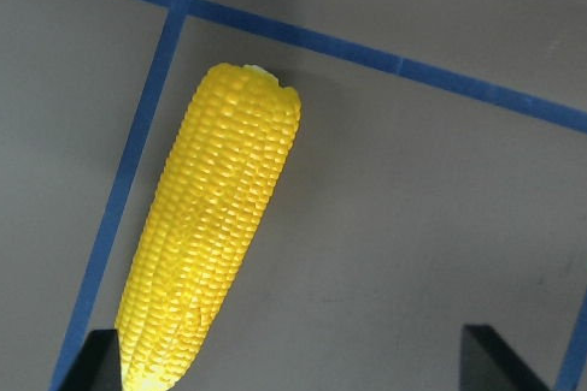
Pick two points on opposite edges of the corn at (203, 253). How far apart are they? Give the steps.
Real span ≈ 4.6 cm
Edge pixels: (144, 229), (238, 267)
Apparent span = √((238 − 144)² + (267 − 229)²) = 101 px
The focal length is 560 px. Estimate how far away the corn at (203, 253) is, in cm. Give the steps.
Distance = focal length × real span ÷ apparent span = 560 × 4.6 ÷ 101 = 25.5 cm
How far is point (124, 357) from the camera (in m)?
0.252
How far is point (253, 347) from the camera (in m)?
0.283
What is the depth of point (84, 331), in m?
0.292
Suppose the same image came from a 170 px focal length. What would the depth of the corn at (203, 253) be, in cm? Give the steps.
Distance = focal length × real span ÷ apparent span = 170 × 4.6 ÷ 101 = 7.7 cm
